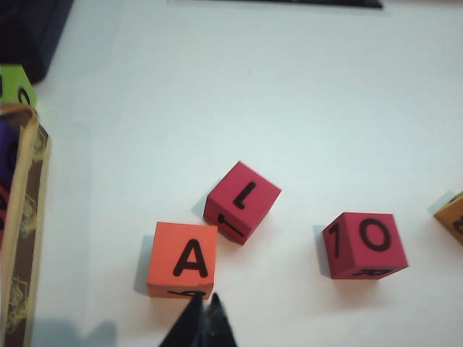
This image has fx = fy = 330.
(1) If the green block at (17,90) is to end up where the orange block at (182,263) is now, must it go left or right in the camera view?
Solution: right
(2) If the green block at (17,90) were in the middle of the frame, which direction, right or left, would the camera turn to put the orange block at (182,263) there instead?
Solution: right
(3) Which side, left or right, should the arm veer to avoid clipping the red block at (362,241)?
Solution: left
